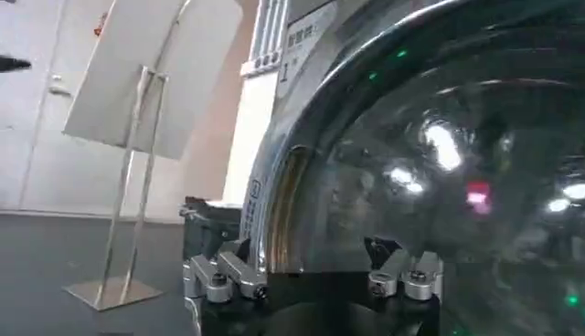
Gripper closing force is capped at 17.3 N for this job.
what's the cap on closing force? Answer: The closing force is capped at 17.3 N.
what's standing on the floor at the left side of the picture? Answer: A metal stand holding a pale panel
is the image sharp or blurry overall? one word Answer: Blurry
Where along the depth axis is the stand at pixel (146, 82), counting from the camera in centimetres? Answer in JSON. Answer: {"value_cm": 135}
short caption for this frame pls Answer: Wrist view of gripper beside shiny curved surface
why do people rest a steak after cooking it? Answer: Resting lets the juices settle so less runs out when it's cut.
